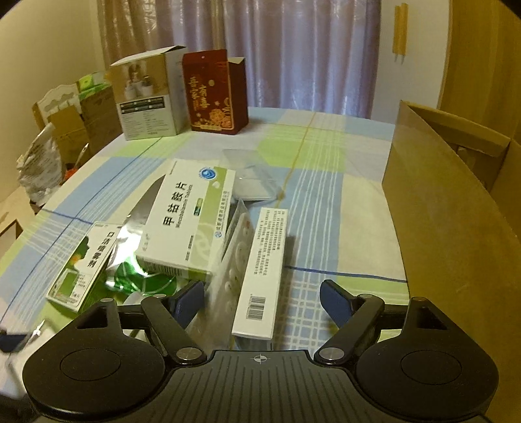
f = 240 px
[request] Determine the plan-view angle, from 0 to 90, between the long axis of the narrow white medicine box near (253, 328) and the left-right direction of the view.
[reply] approx. 81°
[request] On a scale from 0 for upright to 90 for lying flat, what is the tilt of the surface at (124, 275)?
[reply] approx. 59°
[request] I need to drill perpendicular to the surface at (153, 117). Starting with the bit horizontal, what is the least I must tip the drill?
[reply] approx. 0°
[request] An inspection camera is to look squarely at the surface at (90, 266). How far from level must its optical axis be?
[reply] approx. 87°
